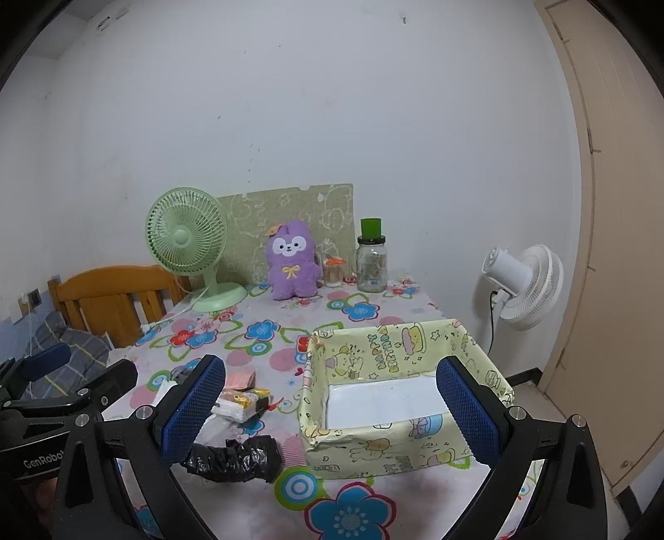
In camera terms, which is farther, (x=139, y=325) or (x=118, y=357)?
(x=139, y=325)

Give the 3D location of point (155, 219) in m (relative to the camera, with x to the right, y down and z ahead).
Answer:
(-0.416, -0.156, 0.493)

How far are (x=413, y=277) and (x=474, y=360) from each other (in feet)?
1.928

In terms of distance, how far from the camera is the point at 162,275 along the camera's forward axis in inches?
28.80

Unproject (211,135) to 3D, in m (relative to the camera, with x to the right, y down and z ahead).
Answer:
(-0.365, -0.459, 0.630)

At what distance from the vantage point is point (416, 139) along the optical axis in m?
0.661

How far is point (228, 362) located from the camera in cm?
42.1

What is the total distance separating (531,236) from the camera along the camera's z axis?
0.769 meters

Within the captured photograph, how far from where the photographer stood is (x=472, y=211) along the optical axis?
0.741 metres

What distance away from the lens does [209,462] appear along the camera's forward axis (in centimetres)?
19.8

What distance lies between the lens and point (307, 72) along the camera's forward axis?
574 mm

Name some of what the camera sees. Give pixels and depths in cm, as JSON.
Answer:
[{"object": "yellow cartoon-printed box", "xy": [399, 451], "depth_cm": 18.3}, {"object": "white fan", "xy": [523, 287], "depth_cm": 62.4}]

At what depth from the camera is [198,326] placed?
553mm

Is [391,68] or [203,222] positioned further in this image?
[391,68]

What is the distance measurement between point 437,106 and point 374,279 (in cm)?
60.2

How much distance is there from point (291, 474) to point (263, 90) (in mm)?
889

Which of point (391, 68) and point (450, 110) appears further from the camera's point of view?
point (450, 110)

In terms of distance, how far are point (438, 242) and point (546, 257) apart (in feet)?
1.220
